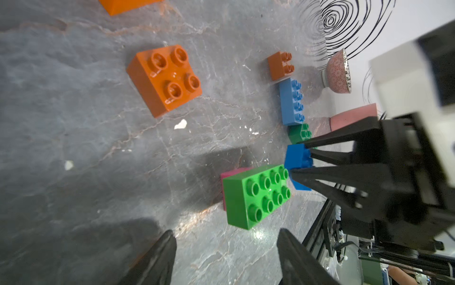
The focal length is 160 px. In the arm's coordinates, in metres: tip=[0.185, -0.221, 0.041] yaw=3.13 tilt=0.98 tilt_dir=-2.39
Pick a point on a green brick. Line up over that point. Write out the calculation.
Green brick: pixel (301, 134)
Spot straight below the gripper: (193, 222)
Offset right in the picture ≈ 0.183 m
Offset up in the picture ≈ 0.086 m
Picture right, in the arm's axes = (cos(yaw), sin(yaw)) = (cos(3.13), sin(3.13)) = (-1.000, 0.012)
Picture up, in the arm's axes = (-sin(yaw), cos(yaw)) = (-0.012, -1.000)
Move = offset right × picture right + offset up × picture up = 0.183 × (-1.000, 0.012) + 0.086 × (-0.012, -1.000) = (-0.184, -0.084) m
Goal = tip + move = (0.185, -0.221) + (-0.184, -0.084) = (0.001, -0.305) m
Length of the move = √((-0.184)² + (-0.084)²) = 0.202 m
Lined up already (within 0.02 m)? 0.202 ≥ 0.02, so no
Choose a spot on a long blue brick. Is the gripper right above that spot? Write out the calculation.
Long blue brick: pixel (291, 95)
Spot straight below the gripper: (193, 222)
Offset right in the picture ≈ 0.156 m
Offset up in the picture ≈ 0.137 m
Picture right, in the arm's axes = (cos(yaw), sin(yaw)) = (cos(3.13), sin(3.13)) = (-1.000, 0.012)
Picture up, in the arm's axes = (-sin(yaw), cos(yaw)) = (-0.012, -1.000)
Move = offset right × picture right + offset up × picture up = 0.156 × (-1.000, 0.012) + 0.137 × (-0.012, -1.000) = (-0.158, -0.135) m
Goal = tip + move = (0.185, -0.221) + (-0.158, -0.135) = (0.027, -0.356) m
Length of the move = √((-0.158)² + (-0.135)²) = 0.208 m
Lined up (within 0.02 m)? 0.208 ≥ 0.02, so no
